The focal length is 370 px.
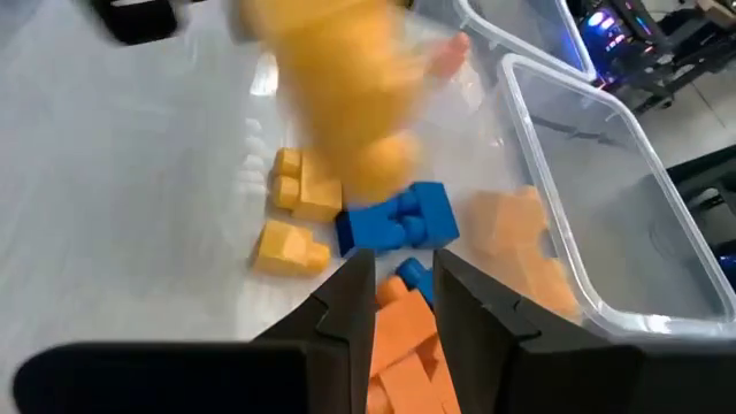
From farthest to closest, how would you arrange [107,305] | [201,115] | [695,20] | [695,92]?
[695,92] → [695,20] → [201,115] → [107,305]

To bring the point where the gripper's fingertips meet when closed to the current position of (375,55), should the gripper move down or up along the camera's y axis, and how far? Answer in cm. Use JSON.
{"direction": "up", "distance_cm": 7.2}

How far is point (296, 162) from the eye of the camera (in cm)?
33.1

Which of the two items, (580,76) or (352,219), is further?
(580,76)

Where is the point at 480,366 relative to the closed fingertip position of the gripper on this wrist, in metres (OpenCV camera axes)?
(0.012, 0.013, -0.036)

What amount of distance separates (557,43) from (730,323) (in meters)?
0.362

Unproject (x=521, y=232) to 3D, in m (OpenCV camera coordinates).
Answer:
(0.149, 0.024, 0.355)

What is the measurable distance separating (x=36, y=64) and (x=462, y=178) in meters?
0.435

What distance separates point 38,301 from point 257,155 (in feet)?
0.635

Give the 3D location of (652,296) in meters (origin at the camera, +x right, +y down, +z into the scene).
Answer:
(0.283, 0.087, 0.364)

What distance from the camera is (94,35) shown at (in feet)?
1.132

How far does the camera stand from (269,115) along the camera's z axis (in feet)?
1.267

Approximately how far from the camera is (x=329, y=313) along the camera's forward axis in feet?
0.220

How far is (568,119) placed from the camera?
0.432m

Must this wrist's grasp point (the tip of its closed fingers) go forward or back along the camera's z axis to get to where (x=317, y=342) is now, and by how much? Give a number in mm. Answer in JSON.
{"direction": "back", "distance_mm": 52}

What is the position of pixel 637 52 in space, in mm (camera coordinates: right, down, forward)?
(2045, -1169, 2772)

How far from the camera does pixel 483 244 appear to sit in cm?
40.0

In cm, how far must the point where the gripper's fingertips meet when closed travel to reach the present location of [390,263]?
25.0

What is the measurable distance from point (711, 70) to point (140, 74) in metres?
4.011

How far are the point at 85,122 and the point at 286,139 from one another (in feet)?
0.551

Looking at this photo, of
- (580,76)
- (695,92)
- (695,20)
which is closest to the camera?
(580,76)

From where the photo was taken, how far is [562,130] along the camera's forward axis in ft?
1.533

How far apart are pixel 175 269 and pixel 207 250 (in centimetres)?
2.7

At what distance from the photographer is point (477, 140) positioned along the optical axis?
1.718 feet

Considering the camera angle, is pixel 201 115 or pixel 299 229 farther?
pixel 201 115

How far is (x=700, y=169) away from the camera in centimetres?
264.1

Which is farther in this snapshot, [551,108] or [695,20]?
[695,20]
